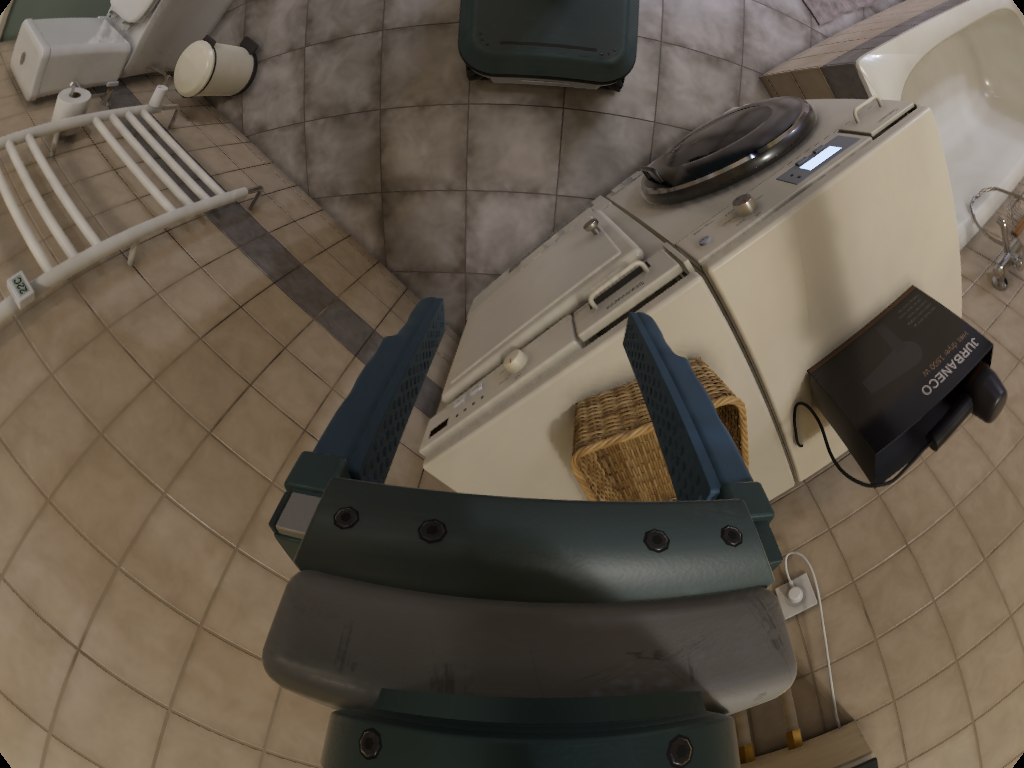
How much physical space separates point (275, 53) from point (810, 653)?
232.3 cm

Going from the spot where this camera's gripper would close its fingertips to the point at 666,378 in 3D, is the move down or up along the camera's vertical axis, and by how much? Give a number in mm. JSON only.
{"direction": "down", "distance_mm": 26}

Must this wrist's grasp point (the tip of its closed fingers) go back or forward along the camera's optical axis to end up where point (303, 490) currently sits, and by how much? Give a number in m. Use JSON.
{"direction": "back", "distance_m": 0.095}

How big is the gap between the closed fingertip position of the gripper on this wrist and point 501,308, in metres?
0.742

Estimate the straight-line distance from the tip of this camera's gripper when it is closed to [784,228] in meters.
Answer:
0.473

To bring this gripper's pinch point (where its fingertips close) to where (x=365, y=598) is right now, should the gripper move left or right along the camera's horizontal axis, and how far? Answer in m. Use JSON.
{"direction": "left", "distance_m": 0.031}

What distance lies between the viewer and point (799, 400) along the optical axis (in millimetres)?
563

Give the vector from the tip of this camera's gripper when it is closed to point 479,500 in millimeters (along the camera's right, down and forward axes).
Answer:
(-16, 48, -103)

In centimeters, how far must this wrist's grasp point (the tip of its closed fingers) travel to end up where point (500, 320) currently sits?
67.4

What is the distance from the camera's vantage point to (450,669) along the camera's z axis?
3.8 centimetres

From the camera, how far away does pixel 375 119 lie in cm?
100.2

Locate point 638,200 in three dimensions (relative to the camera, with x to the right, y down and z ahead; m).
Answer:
(0.317, -0.460, 0.842)

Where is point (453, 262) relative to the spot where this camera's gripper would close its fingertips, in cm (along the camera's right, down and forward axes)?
(-22.0, -40.6, 113.7)

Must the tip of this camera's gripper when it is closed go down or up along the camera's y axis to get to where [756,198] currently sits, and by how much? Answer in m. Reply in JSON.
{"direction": "up", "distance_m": 0.261}

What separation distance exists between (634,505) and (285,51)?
1649 millimetres

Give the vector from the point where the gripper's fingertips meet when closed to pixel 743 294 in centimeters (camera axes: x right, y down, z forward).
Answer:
(32.0, -10.0, 29.9)

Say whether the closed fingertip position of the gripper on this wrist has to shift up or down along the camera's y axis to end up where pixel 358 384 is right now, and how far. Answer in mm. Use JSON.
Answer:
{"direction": "down", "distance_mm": 28}

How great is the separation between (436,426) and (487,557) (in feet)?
2.292

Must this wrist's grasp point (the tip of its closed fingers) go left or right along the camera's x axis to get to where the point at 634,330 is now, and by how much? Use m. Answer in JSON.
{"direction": "right", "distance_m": 0.040}

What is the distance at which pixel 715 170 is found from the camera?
21.74 inches
